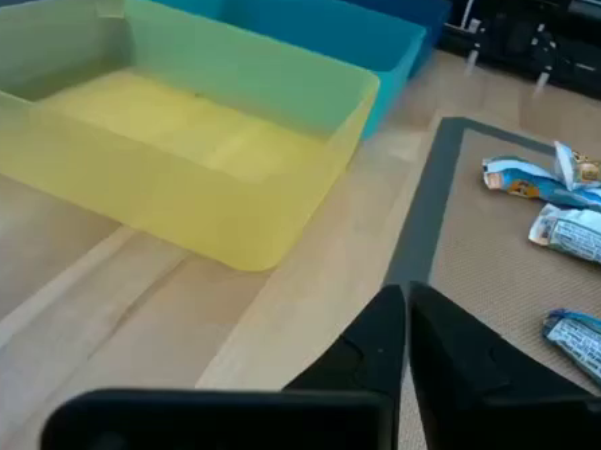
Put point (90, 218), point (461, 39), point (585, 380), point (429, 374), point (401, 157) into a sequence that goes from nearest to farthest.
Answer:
point (429, 374)
point (585, 380)
point (90, 218)
point (401, 157)
point (461, 39)

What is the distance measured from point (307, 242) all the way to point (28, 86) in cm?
25.3

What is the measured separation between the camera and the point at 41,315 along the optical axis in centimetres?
21.2

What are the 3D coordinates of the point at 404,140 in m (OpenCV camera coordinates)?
(0.097, -0.079, 0.396)

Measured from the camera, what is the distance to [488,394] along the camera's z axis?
0.054 metres

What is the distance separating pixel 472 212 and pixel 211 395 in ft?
1.038

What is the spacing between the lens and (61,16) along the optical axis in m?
0.359

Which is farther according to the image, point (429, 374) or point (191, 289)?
point (191, 289)

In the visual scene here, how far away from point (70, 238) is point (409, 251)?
19.7cm

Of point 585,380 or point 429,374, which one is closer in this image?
point 429,374

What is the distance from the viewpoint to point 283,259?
0.838ft

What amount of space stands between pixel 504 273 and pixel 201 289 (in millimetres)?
188

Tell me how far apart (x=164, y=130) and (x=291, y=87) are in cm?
10.5

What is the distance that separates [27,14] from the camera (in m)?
0.335

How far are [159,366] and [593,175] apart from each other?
1.076 feet

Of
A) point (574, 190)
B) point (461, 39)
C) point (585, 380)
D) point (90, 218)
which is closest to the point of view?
point (585, 380)

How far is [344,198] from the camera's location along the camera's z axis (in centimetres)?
31.3

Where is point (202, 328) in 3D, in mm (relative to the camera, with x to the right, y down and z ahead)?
(-46, 49, 213)

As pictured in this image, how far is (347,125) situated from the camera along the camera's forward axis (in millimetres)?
264

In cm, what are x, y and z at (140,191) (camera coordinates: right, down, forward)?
(-8.1, -1.7, 23.4)

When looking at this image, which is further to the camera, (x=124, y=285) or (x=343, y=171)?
(x=343, y=171)

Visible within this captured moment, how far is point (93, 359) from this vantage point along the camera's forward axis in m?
0.197

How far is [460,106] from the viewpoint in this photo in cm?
47.9
